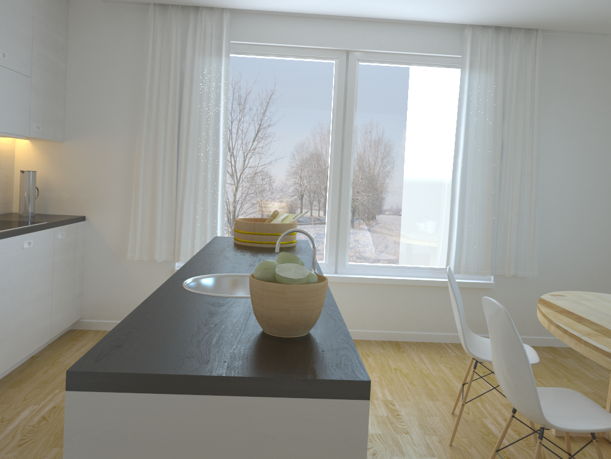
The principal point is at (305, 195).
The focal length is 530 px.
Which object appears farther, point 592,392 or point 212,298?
point 592,392

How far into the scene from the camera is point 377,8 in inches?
162

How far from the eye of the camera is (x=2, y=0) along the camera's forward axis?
333 centimetres

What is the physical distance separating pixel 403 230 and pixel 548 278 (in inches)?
52.3

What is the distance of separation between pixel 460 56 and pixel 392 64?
0.58 m

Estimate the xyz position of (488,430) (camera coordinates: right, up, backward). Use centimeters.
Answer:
(103, -131, -295)

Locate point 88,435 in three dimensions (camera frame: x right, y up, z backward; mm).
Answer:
(-426, -470, -1037)

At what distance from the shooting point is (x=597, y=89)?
4.57m

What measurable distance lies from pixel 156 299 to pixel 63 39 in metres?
3.40

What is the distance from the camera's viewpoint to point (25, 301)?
3.40m

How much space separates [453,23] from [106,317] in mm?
3828

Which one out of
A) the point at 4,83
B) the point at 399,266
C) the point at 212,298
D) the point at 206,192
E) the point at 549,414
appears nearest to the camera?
the point at 212,298

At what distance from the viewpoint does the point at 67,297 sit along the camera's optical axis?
4086 millimetres

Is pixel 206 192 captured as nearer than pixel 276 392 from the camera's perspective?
No

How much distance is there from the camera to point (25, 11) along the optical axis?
3.63 m

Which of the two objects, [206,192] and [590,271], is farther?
[590,271]

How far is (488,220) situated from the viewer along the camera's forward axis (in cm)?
444

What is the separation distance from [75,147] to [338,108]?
2.22 m

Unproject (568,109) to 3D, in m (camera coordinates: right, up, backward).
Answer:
(2.27, 0.75, -4.56)

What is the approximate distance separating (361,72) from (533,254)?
7.02 feet

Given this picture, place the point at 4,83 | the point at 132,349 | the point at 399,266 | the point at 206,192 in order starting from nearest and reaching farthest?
the point at 132,349, the point at 4,83, the point at 206,192, the point at 399,266

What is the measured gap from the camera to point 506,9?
3.98m

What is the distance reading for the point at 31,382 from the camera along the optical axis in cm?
329
